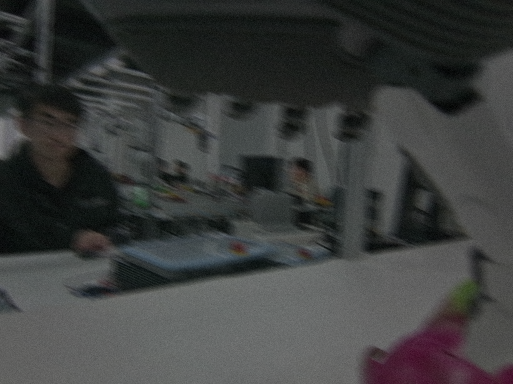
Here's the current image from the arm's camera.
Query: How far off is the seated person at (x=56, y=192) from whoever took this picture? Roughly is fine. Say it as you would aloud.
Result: One thousand two hundred sixty-four millimetres
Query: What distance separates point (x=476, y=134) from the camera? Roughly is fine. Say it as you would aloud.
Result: Seventy-six millimetres
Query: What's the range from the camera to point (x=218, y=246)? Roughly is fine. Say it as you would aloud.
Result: Eight hundred sixty-five millimetres
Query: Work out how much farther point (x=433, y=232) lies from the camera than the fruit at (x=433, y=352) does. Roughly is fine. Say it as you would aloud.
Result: One thousand one hundred forty-four millimetres
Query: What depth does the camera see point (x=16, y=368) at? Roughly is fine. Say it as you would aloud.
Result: Three hundred forty-two millimetres
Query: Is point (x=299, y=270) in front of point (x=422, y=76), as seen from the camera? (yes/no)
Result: No
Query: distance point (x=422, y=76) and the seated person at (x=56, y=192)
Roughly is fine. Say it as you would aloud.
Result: One thousand three hundred ninety millimetres
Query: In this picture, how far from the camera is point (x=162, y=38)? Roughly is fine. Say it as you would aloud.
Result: Eighty-two millimetres
